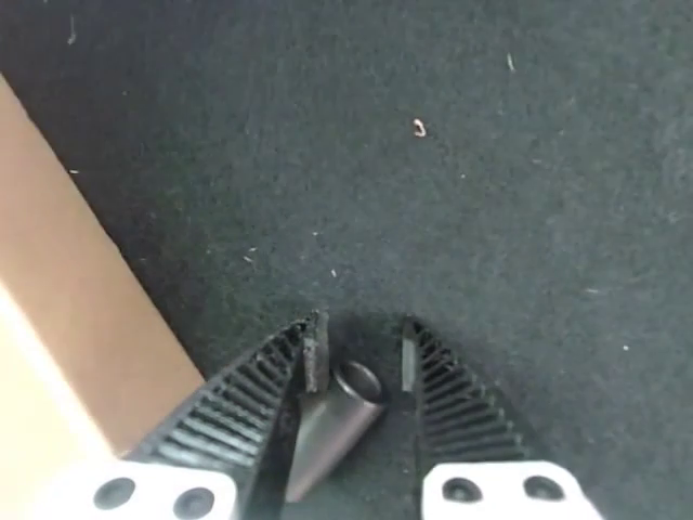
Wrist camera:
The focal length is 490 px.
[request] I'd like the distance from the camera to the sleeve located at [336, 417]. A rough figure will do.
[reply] around 0.13m
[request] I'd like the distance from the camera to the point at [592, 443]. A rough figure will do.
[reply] around 0.12m
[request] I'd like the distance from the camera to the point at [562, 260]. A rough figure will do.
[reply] around 0.12m
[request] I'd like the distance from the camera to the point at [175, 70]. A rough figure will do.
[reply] around 0.14m
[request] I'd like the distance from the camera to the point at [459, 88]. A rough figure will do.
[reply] around 0.12m
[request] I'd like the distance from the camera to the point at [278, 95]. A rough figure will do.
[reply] around 0.13m
